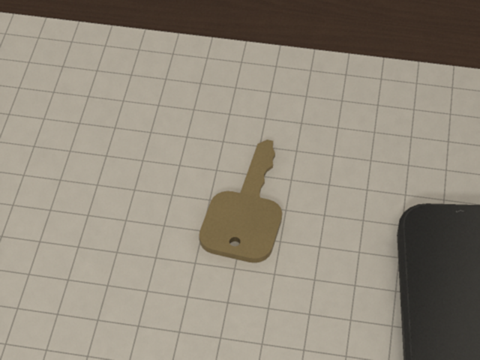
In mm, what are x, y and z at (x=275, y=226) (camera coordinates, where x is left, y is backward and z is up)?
(-13, -412, -16)

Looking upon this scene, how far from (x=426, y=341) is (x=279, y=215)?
0.07 m

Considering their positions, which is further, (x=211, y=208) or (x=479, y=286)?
(x=211, y=208)

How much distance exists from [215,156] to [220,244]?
0.139 feet

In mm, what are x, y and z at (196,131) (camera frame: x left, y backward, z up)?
(17, -443, 19)

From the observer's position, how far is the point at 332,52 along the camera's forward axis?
1.536 feet

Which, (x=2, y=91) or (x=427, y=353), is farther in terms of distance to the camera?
(x=2, y=91)

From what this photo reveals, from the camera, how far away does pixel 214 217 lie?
0.41 m

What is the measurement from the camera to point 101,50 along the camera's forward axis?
0.47m

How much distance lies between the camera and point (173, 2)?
176.2cm

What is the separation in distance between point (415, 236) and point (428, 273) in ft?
0.05

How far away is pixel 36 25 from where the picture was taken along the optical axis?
0.48 metres

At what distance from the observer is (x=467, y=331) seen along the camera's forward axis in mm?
379

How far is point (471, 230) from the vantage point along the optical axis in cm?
40.4

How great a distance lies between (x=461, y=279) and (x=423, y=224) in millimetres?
25

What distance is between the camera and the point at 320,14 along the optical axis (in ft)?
5.72

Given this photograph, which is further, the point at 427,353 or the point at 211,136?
the point at 211,136

